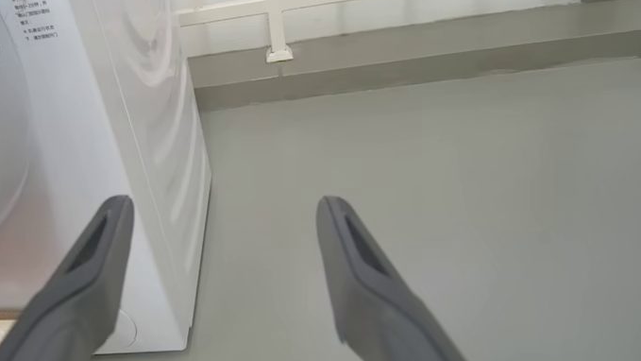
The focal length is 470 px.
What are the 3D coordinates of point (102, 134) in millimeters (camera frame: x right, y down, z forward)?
(-206, -44, 411)

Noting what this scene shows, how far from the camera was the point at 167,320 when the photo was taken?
22.44 inches

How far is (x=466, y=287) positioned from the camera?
73.3cm

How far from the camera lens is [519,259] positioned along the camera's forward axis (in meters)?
0.780

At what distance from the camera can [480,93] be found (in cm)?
125.0

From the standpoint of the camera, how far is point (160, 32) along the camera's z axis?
2.102 ft

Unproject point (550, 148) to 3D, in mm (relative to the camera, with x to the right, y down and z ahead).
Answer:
(434, -63, 1023)

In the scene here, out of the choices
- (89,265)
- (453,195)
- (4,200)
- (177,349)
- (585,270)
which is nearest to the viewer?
(89,265)

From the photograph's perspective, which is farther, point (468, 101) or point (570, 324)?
point (468, 101)

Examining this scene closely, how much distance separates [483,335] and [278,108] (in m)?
0.783

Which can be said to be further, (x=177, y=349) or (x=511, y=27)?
(x=511, y=27)

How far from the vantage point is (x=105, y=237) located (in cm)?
8.4

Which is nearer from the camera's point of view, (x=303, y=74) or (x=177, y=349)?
(x=177, y=349)

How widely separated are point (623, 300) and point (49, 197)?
737 mm

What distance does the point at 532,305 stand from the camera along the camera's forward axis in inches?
27.86

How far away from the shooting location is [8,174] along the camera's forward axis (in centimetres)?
43.2

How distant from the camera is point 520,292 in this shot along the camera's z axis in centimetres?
72.7

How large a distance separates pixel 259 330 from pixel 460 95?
824 mm

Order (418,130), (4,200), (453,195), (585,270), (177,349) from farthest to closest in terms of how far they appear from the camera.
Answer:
1. (418,130)
2. (453,195)
3. (585,270)
4. (177,349)
5. (4,200)

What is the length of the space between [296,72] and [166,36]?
616 mm

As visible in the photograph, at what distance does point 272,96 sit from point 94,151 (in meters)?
0.887

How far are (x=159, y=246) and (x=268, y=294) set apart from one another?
0.810ft

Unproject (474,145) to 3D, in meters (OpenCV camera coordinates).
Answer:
(0.304, -0.074, 1.050)
